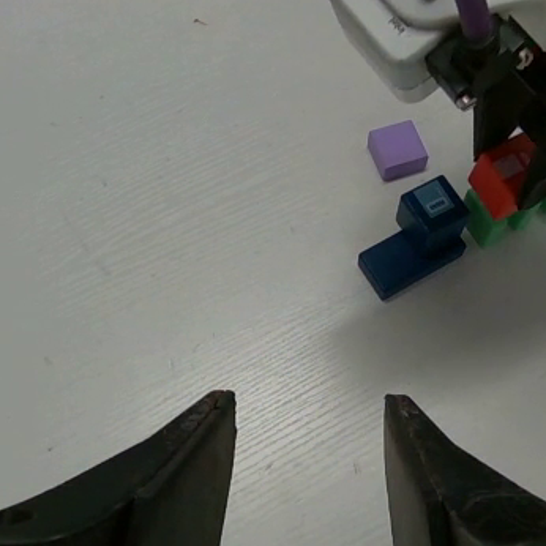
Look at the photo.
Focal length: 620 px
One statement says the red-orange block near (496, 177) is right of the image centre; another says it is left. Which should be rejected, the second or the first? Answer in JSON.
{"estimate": "the second"}
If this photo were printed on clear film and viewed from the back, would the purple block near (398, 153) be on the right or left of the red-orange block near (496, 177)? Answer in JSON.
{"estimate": "right"}
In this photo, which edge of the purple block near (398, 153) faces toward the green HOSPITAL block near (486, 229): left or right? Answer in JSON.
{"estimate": "right"}
